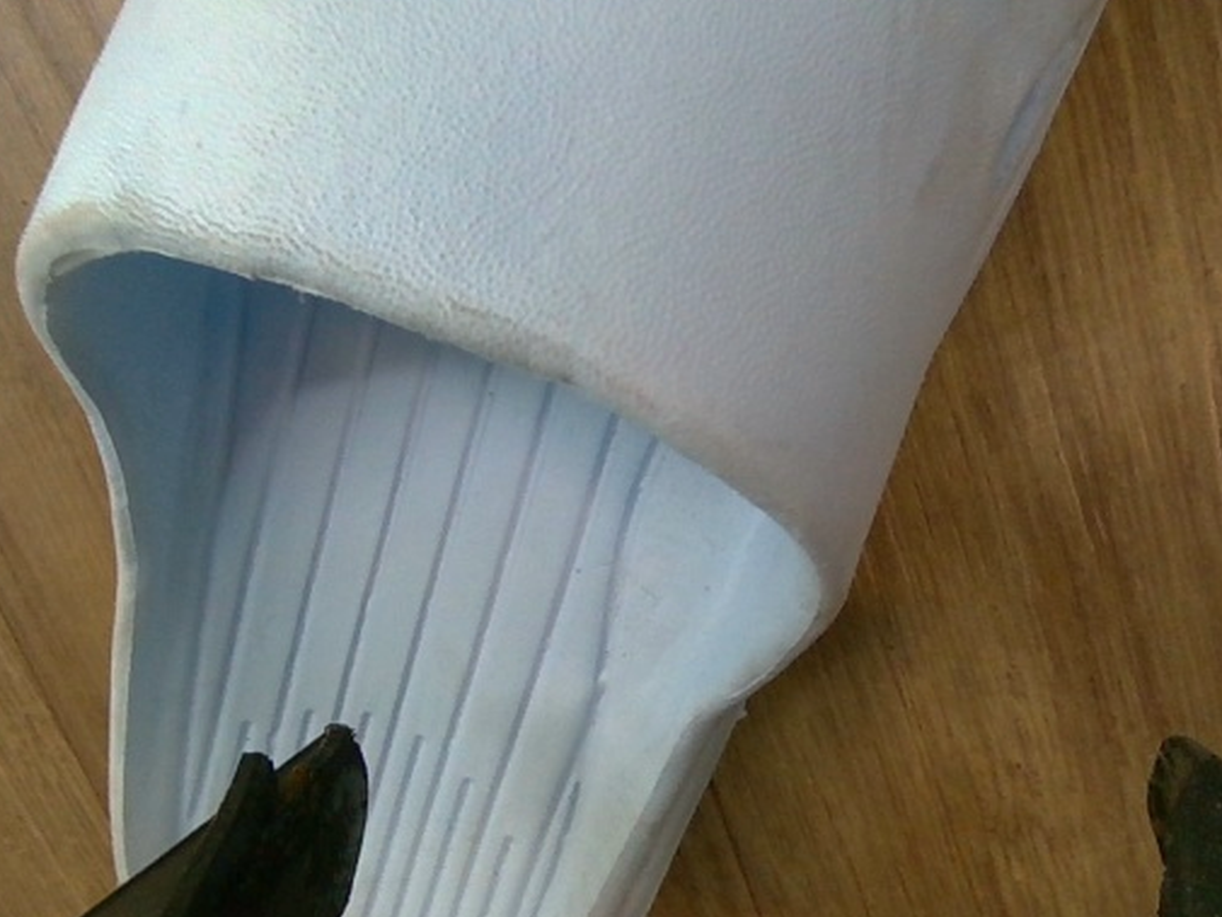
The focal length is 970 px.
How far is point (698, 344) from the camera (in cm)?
7.4
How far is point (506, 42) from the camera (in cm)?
7.0
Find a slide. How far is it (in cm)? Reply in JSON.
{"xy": [615, 185], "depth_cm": 7.1}
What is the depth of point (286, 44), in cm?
7.2
